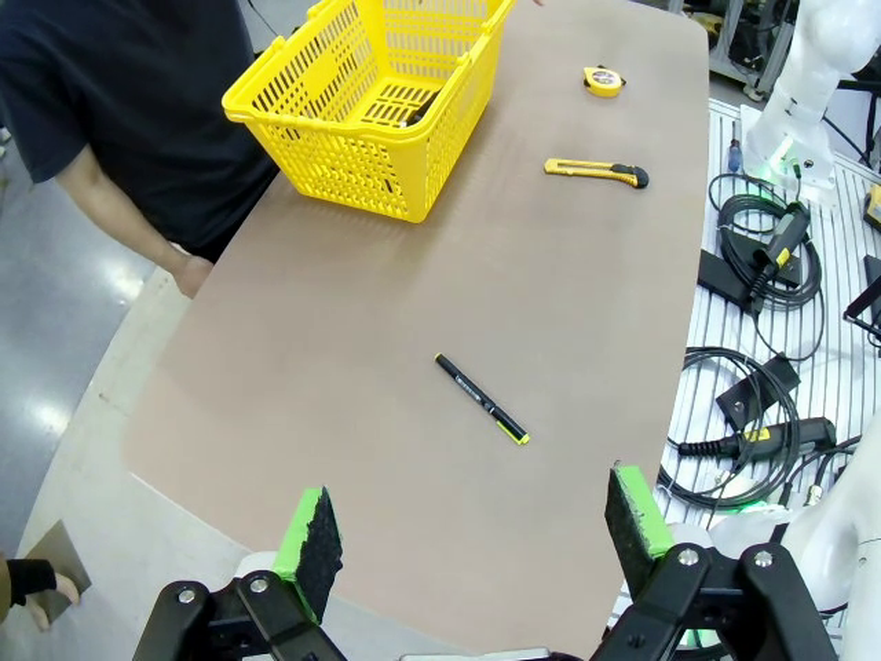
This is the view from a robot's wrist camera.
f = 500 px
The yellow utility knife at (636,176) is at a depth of 0.619 meters.
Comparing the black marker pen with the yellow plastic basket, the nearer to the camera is the black marker pen.
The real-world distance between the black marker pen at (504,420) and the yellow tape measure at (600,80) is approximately 0.570 meters.
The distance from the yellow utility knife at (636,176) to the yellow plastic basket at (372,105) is 0.416 meters.
